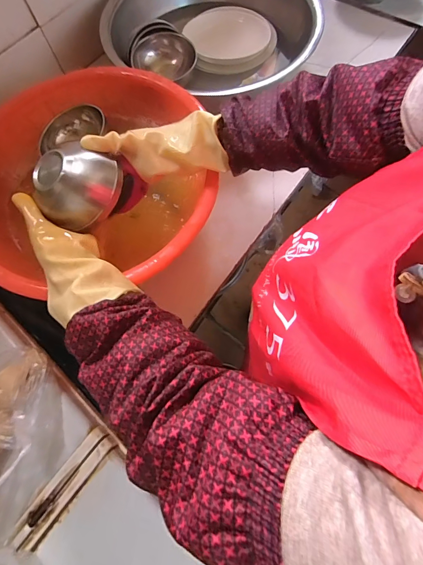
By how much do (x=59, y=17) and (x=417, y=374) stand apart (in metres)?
0.80

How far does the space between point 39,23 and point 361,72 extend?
632 mm

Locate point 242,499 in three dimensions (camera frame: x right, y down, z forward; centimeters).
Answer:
(1.6, 12.0, 23.5)

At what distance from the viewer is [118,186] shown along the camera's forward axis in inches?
17.30

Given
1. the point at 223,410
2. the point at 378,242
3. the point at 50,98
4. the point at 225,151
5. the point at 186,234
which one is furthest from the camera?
the point at 50,98

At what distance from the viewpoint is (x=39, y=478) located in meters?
0.45

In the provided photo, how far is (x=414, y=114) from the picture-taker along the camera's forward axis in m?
0.26

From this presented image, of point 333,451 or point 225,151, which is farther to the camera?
point 225,151

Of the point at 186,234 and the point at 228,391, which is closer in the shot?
the point at 228,391

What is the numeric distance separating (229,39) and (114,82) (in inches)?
12.87

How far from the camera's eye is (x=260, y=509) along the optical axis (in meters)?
0.23

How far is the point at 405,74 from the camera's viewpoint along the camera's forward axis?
0.28 m

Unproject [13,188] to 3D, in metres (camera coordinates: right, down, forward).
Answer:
(-0.366, -0.179, 0.545)

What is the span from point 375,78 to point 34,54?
0.67 m

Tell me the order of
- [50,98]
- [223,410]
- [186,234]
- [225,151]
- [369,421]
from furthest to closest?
[50,98]
[186,234]
[225,151]
[223,410]
[369,421]

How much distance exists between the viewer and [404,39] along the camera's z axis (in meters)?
0.68

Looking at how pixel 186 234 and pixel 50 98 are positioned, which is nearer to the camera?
pixel 186 234

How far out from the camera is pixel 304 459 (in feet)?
0.73

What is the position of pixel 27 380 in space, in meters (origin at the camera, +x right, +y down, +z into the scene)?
(-0.245, 0.115, 0.452)

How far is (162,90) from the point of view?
515 mm

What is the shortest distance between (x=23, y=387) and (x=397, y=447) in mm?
417

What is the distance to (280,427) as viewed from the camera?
0.25 metres

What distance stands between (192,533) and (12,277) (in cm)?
35.9
